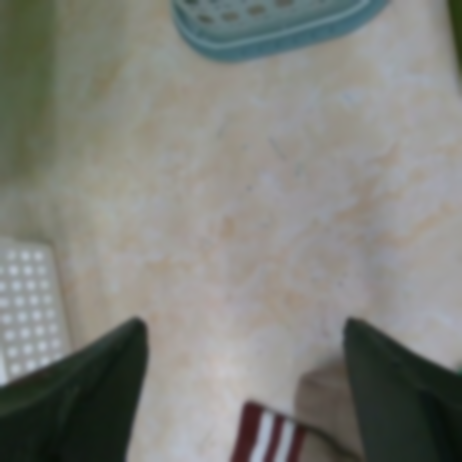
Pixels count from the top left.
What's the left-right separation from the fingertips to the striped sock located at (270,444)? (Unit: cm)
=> Right by 1.3 centimetres
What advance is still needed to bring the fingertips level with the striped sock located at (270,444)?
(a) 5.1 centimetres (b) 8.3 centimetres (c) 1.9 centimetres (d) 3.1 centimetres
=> d
